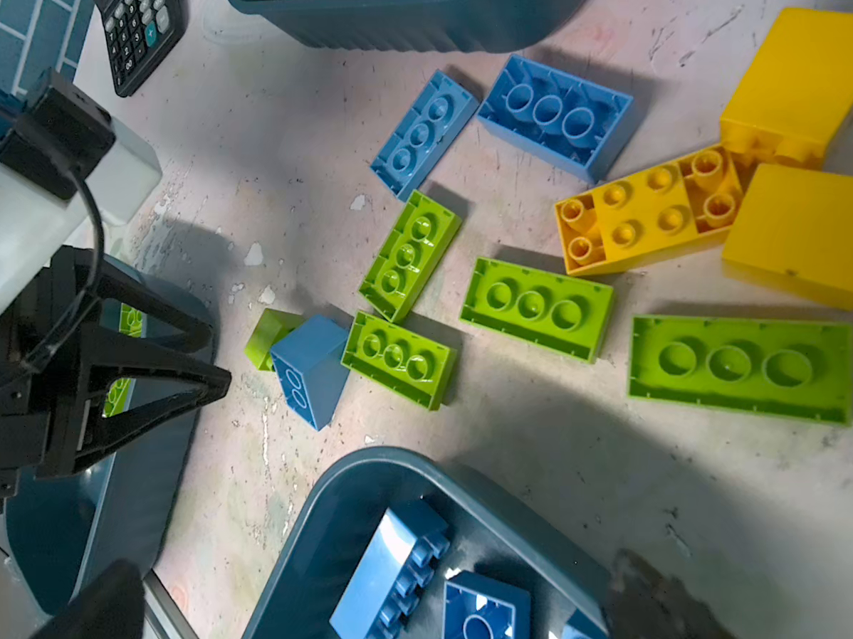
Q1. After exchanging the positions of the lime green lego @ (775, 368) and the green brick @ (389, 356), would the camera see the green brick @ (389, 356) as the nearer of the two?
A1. Yes.

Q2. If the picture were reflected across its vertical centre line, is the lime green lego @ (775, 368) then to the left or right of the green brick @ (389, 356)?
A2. Left.

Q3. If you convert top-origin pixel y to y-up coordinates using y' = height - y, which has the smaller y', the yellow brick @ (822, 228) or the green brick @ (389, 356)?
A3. The green brick.

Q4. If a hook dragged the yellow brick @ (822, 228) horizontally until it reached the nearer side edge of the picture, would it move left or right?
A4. Right.

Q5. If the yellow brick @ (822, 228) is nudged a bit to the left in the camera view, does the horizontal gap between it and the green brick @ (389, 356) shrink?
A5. Yes.

